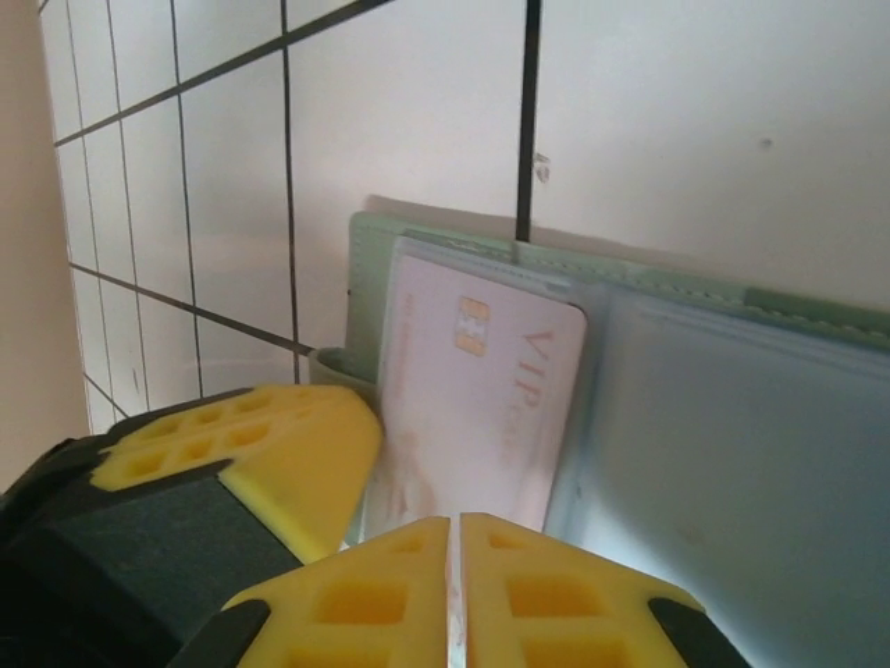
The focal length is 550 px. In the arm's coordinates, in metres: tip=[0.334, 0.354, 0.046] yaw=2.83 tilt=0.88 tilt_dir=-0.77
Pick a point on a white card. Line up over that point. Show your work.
White card: at (479, 390)
Going straight down, the gripper lands at: (545, 502)
Offset right in the picture ≈ -0.017 m
Offset up in the picture ≈ 0.020 m
Picture right, in the arm's axes = (cos(yaw), sin(yaw)) = (cos(2.83), sin(2.83)) = (-0.952, 0.307)
Picture up, in the arm's axes = (-sin(yaw), cos(yaw)) = (-0.307, -0.952)
Move = offset right × picture right + offset up × picture up = -0.017 × (-0.952, 0.307) + 0.020 × (-0.307, -0.952) = (0.010, -0.024) m
New position = tip + move = (0.334, 0.354) + (0.010, -0.024) = (0.344, 0.330) m
Length of the move = √(0.010² + (-0.024)²) = 0.026 m
Lined up before the move (within 0.02 m)? 0.026 ≥ 0.02, so no
